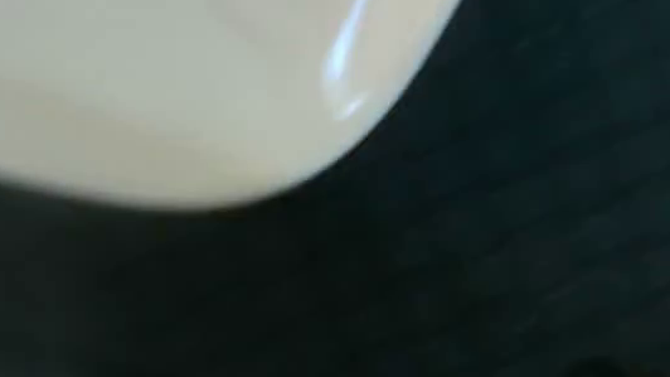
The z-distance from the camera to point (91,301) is 19 centimeters.
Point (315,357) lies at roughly 20 centimeters from the camera.
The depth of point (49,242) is 19 centimeters.
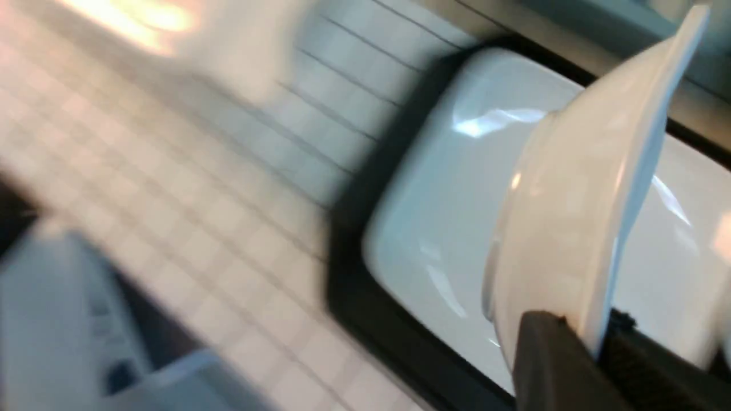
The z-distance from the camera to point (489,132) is 45 centimeters.
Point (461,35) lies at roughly 48 centimeters from the camera.
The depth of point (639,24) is 37 centimeters.
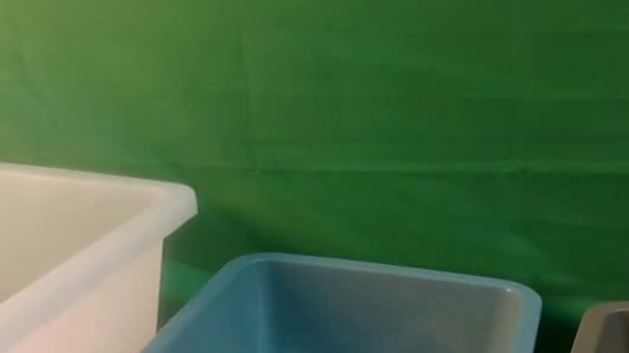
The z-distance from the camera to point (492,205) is 77 centimeters.
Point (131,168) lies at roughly 87 centimeters from the camera.
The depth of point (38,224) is 82 centimeters.
